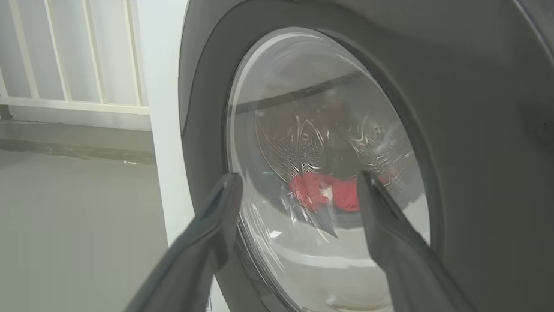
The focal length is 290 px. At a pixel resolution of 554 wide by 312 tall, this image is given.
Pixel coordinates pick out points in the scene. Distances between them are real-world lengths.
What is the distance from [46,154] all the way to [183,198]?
1.452 metres

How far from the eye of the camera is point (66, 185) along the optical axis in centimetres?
127.2

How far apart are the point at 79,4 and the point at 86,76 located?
316mm

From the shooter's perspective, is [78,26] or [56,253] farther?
[78,26]

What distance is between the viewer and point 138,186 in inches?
49.95

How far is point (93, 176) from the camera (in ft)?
4.438

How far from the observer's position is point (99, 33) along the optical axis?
1.316 meters

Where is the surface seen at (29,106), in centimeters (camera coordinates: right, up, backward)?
(-130.9, 26.3, -159.4)

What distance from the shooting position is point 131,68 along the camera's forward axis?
4.485 ft

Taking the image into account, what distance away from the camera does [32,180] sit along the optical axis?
130.7cm

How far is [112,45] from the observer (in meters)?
1.331

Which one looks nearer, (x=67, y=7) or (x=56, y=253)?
(x=56, y=253)

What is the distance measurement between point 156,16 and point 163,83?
9.1cm

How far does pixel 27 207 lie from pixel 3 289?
0.444 m

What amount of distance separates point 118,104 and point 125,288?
3.255 ft

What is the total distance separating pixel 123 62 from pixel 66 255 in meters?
0.862

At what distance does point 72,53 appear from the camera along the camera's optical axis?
1.374m

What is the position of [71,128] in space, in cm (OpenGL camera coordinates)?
(-109.9, 14.9, -161.8)

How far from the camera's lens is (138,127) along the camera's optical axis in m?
1.565

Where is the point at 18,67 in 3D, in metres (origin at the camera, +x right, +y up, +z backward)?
(-1.239, 0.426, -1.437)
